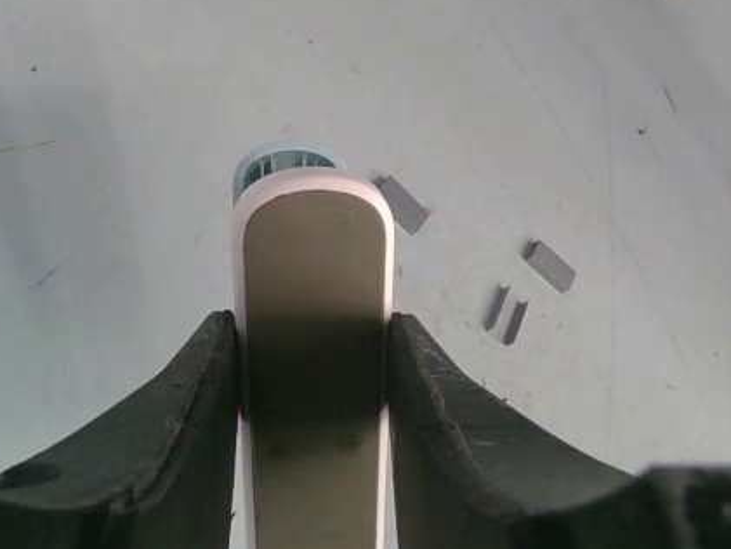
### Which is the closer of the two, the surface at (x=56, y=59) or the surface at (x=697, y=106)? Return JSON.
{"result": "surface at (x=56, y=59)"}

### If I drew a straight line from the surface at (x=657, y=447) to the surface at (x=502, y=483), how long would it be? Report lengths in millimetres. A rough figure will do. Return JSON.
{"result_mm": 346}

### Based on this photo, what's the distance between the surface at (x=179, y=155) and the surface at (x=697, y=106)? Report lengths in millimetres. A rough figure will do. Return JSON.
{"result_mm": 366}

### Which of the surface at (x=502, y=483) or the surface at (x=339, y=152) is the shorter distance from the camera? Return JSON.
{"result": "surface at (x=502, y=483)"}

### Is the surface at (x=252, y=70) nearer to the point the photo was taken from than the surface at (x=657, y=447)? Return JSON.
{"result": true}

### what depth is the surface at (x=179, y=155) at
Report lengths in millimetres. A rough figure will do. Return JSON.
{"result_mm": 299}

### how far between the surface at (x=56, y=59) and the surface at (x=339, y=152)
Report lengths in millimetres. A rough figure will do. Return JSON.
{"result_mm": 127}

